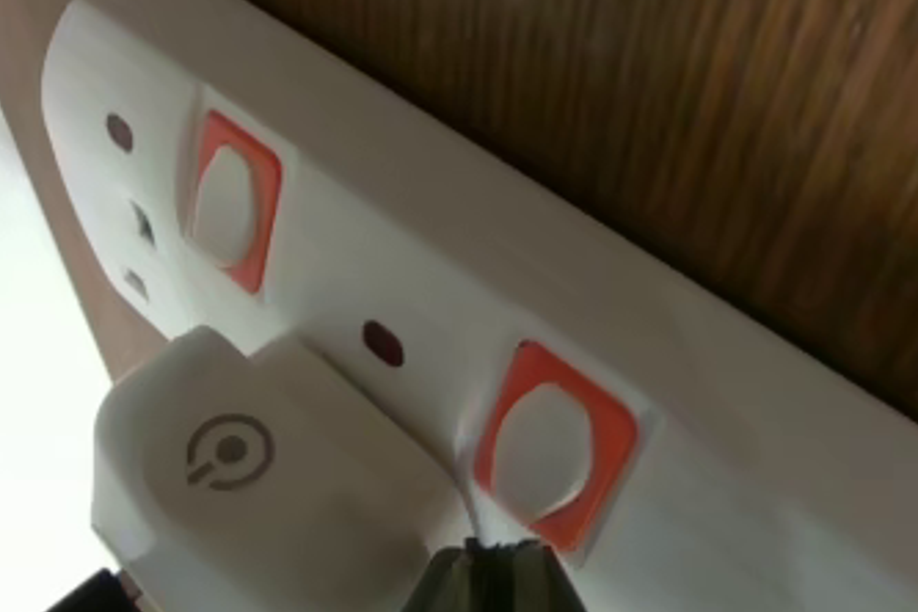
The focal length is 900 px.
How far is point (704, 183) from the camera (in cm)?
9.2
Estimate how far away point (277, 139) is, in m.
0.110
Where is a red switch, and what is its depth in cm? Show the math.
Location: (561, 431)
Endpoints: (494, 410), (613, 490)
Apparent span = sqrt((613 - 494)^2 + (490 - 410)^2) = 143 px
Real span: about 1.6 cm
Depth = focal length * real span / apparent span = 900 * 1.6 / 143 = 10.1 cm
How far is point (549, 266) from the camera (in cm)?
9.8
